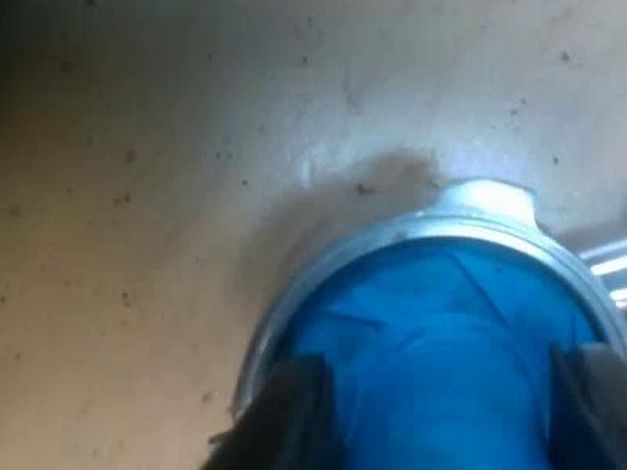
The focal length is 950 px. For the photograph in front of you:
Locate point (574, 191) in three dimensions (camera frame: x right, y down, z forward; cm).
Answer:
(4.7, -0.8, 17.1)

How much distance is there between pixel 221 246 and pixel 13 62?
0.148 ft

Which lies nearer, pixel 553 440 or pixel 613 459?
pixel 613 459

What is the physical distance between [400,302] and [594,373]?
3.0cm

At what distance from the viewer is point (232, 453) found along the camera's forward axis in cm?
9.4

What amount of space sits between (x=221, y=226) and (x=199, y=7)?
0.04m

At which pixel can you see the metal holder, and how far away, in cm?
[405, 231], 13.9 cm

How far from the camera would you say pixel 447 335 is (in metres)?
0.12

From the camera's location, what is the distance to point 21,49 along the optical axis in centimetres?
16.2

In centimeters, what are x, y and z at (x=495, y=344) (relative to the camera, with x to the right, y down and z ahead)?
(2.3, 1.4, 11.8)

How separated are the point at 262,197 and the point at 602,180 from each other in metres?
0.06

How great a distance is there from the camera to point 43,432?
0.559ft

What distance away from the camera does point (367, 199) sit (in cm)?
16.8

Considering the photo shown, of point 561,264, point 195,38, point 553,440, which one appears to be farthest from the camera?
point 195,38

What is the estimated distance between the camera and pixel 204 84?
16.4 cm

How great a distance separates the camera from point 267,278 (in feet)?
0.56

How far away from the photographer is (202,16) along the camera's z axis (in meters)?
0.16

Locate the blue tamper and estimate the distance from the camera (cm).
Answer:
(428, 328), 12.0 cm

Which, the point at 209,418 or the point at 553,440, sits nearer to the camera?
the point at 553,440
